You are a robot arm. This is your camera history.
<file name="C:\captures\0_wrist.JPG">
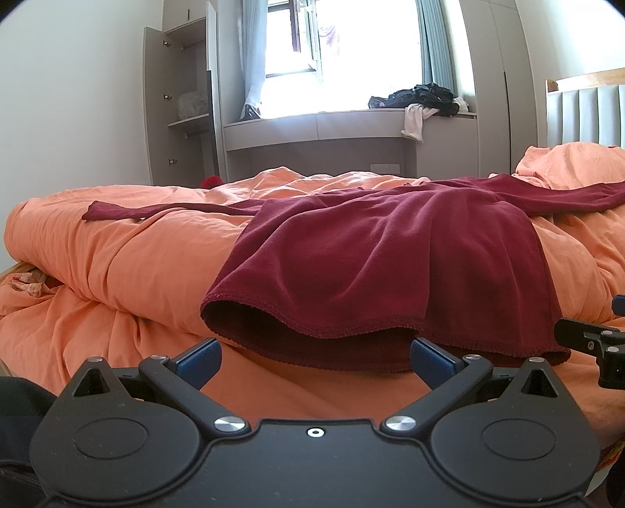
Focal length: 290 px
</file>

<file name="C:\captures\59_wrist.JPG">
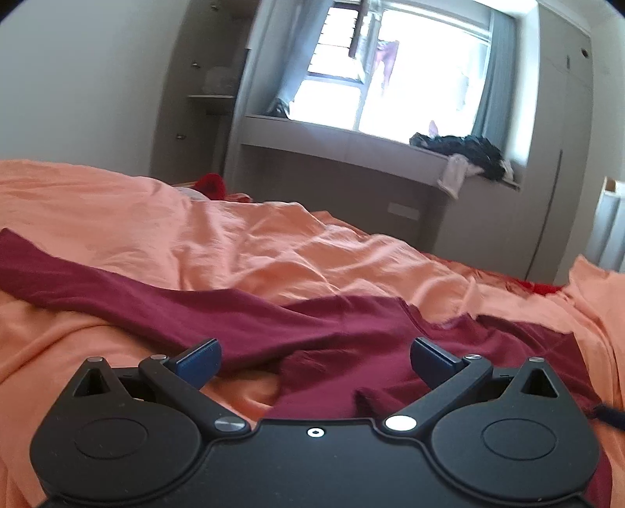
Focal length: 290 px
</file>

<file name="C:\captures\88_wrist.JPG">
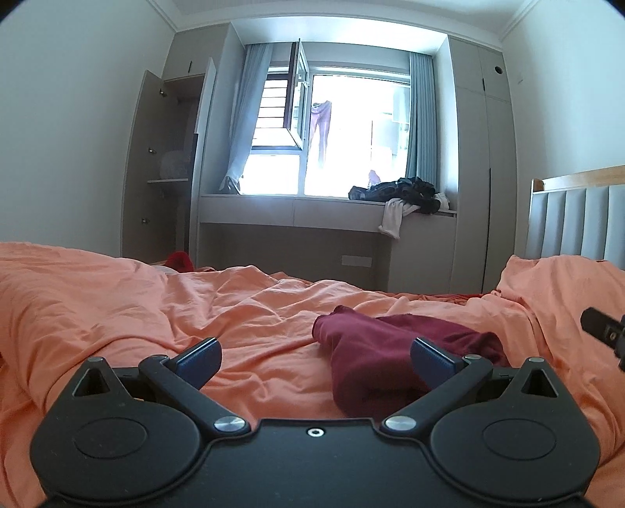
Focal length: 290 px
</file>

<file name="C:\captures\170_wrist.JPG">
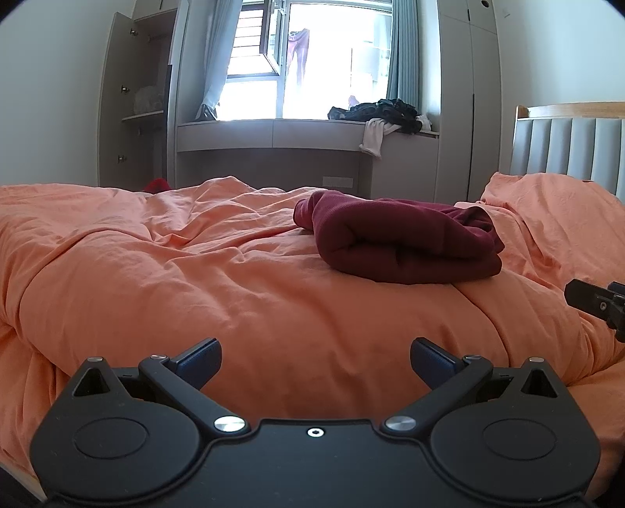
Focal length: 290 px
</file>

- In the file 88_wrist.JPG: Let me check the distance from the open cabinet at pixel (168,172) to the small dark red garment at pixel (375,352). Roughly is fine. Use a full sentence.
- The estimated distance from the small dark red garment at pixel (375,352) to the open cabinet at pixel (168,172) is 8 feet.
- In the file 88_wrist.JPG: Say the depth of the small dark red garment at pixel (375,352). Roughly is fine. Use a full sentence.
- The depth at the small dark red garment at pixel (375,352) is 1 foot.
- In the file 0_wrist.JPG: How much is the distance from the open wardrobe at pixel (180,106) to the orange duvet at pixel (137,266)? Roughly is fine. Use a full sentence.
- The distance of the open wardrobe at pixel (180,106) from the orange duvet at pixel (137,266) is about 8 feet.
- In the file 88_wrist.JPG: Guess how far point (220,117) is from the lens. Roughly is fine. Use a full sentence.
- The estimated depth of point (220,117) from the camera is 7 feet.
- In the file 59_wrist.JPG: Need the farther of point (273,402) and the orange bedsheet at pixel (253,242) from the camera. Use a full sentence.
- Given point (273,402) and the orange bedsheet at pixel (253,242), the farther one from the lens is the orange bedsheet at pixel (253,242).
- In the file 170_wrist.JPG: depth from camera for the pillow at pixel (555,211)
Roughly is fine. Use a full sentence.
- Along the camera's viewing axis, the pillow at pixel (555,211) is 2 feet out.
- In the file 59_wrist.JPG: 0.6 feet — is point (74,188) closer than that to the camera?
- no
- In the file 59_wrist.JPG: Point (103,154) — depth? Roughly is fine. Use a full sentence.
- The camera is separated from point (103,154) by 4 feet.
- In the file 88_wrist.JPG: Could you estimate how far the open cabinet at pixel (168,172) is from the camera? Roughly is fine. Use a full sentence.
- The depth of the open cabinet at pixel (168,172) is 7 feet.
